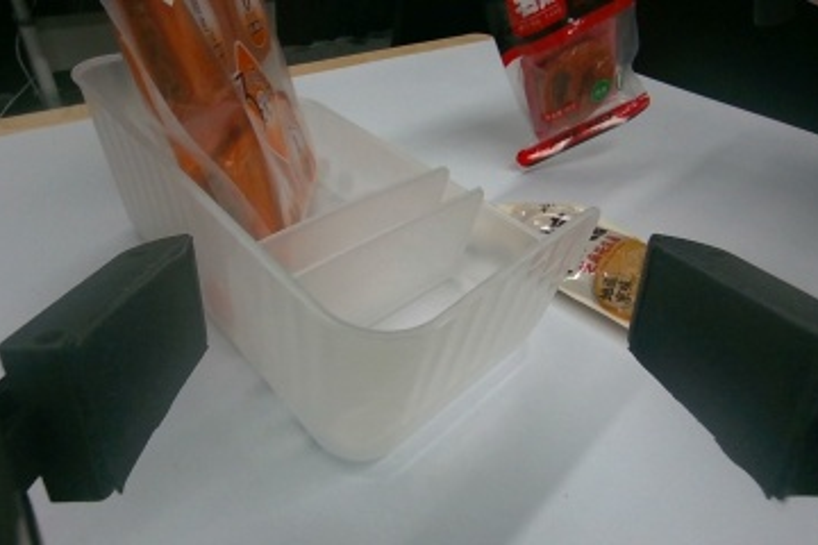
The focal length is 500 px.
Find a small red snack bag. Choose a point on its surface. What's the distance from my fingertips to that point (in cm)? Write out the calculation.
Where the fingertips would meet: pixel (408, 251), depth: about 10.8 cm
Small red snack bag: pixel (564, 39), depth: about 34.8 cm
Forward = object depth - fingertip depth = 34.8 - 10.8 = 24.0 cm
Right of the fingertips: about 12.2 cm
Down from the fingertips: about -16.1 cm
Total distance = sqrt(forward^2 + right^2 + down^2) = sqrt(24.0^2 + 12.2^2 + (-16.1)^2) = 31.4 cm
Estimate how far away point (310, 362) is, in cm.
15.8
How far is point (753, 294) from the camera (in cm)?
6.8
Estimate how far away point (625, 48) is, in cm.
36.0
